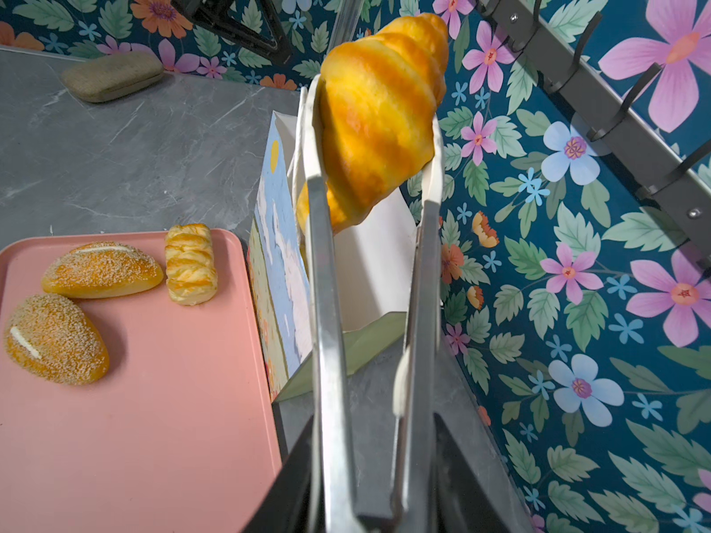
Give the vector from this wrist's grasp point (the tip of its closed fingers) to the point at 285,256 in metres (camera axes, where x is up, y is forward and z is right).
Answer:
(0.057, 0.184, -0.067)

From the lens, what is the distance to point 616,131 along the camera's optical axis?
0.295 meters

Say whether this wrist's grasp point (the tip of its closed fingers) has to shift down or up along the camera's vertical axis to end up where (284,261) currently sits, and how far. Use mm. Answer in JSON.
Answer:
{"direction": "up", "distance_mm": 52}

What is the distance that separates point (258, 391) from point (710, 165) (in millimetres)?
550

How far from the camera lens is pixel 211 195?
0.537 metres

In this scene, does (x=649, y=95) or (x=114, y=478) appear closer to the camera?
(x=649, y=95)

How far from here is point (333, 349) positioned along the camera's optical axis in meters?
0.070

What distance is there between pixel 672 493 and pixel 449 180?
485 mm

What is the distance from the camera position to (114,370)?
374mm

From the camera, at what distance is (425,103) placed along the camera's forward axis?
114 millimetres

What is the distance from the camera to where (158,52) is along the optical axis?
0.667m

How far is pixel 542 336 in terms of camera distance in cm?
43.4

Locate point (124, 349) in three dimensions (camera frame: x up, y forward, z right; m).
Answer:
(-0.095, 0.386, -0.281)

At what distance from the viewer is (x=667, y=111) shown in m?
0.283

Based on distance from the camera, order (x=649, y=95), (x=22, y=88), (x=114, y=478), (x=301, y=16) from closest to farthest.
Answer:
(x=649, y=95)
(x=114, y=478)
(x=22, y=88)
(x=301, y=16)

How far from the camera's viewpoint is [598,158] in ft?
1.122

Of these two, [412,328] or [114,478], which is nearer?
[412,328]

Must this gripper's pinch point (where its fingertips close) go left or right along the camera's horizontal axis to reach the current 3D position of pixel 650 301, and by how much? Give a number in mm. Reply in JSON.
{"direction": "right", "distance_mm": 329}

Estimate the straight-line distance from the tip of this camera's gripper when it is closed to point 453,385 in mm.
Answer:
493

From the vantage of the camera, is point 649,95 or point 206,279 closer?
point 649,95

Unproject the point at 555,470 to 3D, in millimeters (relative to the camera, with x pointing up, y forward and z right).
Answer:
(-287, 442, 301)

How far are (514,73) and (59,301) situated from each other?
632mm

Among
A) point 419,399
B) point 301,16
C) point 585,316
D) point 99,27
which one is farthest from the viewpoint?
point 301,16

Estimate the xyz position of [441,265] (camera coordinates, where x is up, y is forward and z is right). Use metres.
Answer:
(0.002, 0.582, 0.172)

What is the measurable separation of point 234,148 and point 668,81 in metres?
0.648

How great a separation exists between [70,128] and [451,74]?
2.074 ft

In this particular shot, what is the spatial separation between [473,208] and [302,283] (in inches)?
14.71
